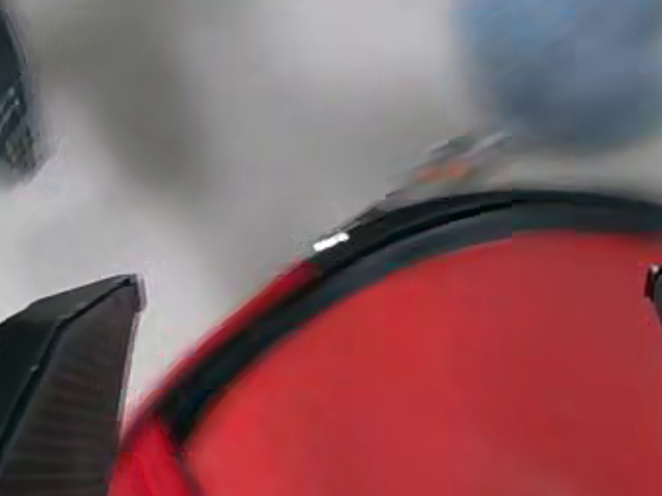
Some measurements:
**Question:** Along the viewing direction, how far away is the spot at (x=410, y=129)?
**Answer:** 244 millimetres.

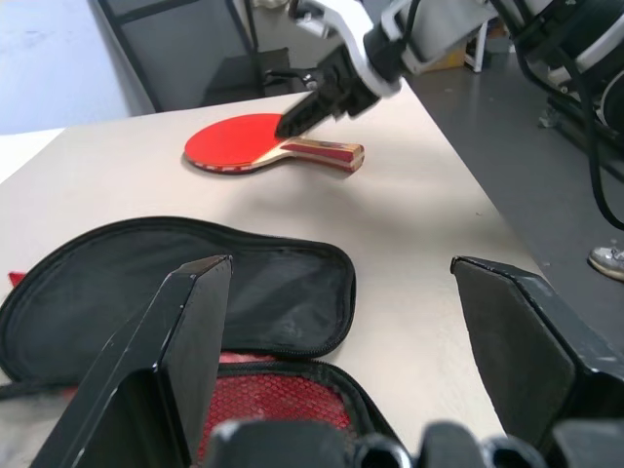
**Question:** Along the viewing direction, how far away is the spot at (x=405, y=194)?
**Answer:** 377 millimetres.

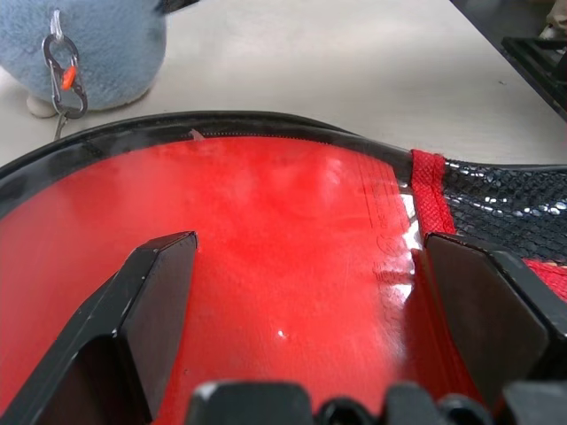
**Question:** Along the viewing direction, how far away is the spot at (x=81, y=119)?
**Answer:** 167 millimetres.

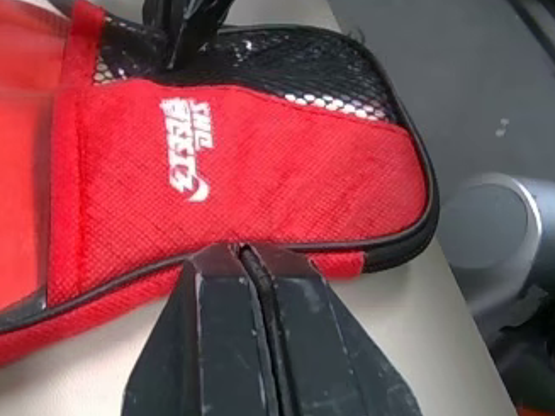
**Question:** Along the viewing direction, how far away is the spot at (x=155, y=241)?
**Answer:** 183 millimetres.

